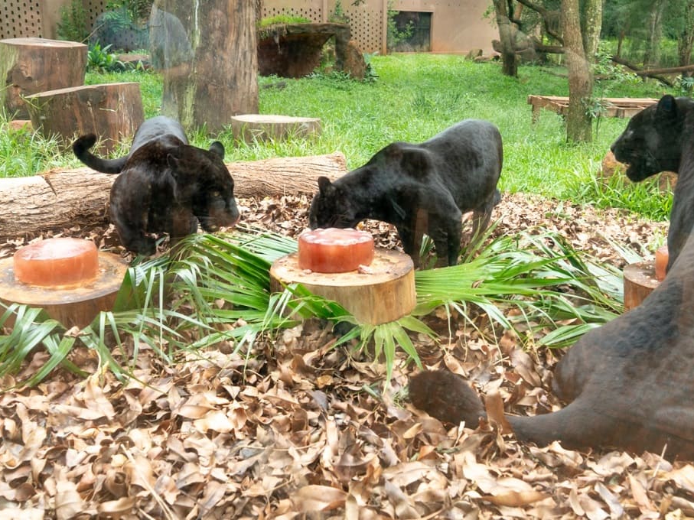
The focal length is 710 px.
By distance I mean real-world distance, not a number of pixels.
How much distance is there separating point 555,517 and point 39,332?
216 centimetres

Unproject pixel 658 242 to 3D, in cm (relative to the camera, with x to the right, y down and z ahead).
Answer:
(196, -11, 432)

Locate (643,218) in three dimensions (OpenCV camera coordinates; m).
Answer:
(2.23, -0.31, 5.16)

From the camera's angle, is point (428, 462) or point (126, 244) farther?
point (126, 244)

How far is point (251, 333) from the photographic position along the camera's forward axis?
3118mm

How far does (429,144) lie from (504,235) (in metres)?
0.76

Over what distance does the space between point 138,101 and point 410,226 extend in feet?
7.37

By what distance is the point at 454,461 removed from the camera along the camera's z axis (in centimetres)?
232

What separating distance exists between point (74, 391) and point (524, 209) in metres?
3.41

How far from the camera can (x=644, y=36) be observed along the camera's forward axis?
3.26m

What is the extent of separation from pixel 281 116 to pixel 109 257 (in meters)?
1.93

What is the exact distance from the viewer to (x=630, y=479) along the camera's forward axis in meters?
2.18

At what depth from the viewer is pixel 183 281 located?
3.49 m

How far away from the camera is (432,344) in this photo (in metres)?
3.24

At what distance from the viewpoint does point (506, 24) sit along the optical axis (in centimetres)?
381

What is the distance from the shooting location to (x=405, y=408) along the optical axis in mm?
2659

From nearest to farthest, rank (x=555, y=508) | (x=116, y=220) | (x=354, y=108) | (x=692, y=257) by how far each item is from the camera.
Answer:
(x=555, y=508), (x=692, y=257), (x=116, y=220), (x=354, y=108)

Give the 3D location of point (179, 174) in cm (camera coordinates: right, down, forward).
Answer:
(-86, -44, 373)

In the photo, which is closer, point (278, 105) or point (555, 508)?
point (555, 508)

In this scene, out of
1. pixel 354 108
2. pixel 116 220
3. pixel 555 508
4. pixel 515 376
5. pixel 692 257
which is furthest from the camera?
pixel 354 108

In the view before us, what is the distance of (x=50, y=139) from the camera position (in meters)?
5.43

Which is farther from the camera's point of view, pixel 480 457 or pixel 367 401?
pixel 367 401

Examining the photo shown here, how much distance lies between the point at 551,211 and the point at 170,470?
3699 millimetres
